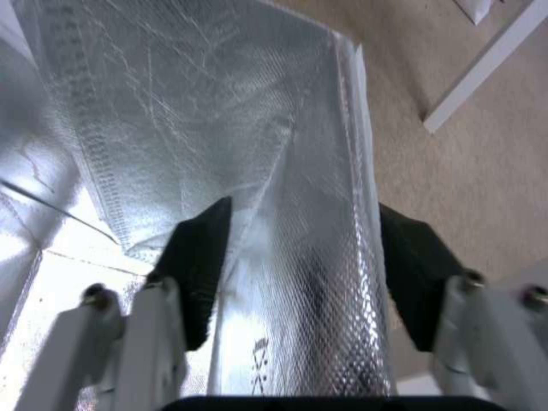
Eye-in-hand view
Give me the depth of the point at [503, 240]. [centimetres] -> 55.1 centimetres.
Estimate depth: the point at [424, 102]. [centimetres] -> 66.5 centimetres.
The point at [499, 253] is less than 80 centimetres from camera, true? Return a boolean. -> True
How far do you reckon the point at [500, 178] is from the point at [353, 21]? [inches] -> 17.7 inches.
